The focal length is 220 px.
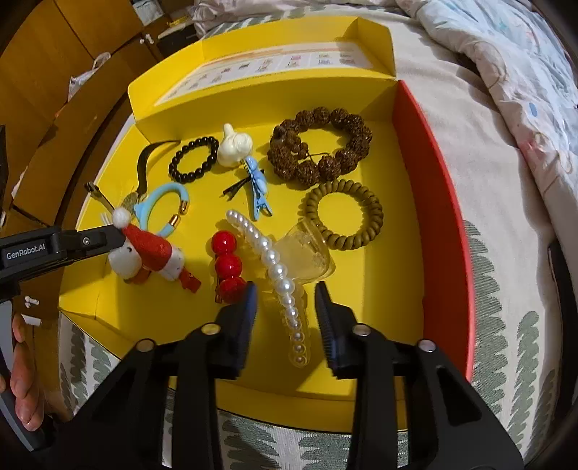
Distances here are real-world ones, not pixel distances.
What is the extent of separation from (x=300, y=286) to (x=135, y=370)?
0.10 m

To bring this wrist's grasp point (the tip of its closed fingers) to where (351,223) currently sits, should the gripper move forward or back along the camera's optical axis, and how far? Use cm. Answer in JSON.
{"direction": "forward", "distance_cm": 2.8}

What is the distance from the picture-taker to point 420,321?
0.12 m

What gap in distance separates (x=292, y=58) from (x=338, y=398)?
347mm

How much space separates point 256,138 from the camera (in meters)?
0.22

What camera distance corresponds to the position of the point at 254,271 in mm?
157

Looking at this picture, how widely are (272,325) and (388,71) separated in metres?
0.25

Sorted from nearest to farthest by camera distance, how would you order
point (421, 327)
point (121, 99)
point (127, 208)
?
1. point (421, 327)
2. point (127, 208)
3. point (121, 99)

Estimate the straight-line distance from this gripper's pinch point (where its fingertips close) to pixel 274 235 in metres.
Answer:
0.05

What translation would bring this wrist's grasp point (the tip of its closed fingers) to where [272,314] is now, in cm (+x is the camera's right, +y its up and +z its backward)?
(-1.0, -1.8, -1.2)

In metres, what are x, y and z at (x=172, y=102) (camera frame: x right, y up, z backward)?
(-0.142, 0.163, -0.220)

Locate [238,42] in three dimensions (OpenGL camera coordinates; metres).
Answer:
(-0.093, 0.377, -0.318)

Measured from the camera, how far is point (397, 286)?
0.13 m

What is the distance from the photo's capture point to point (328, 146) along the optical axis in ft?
0.64

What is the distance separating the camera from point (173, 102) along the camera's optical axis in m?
0.22

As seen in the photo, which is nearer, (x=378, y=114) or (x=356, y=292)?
(x=356, y=292)

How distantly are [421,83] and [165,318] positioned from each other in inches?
15.66

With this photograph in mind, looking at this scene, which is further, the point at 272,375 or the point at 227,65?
the point at 227,65

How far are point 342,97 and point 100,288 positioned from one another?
0.34 meters

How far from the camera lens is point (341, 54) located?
213 mm

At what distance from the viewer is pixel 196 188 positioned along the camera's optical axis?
0.21m

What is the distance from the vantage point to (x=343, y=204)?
0.539ft

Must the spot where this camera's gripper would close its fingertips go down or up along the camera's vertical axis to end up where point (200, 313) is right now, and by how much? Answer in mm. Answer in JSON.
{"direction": "down", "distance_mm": 25}

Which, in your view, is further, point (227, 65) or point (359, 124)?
point (227, 65)

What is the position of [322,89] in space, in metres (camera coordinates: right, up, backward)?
(0.036, 0.139, -0.184)

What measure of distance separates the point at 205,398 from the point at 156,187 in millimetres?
244

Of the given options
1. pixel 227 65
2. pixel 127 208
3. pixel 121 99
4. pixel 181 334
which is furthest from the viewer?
pixel 121 99
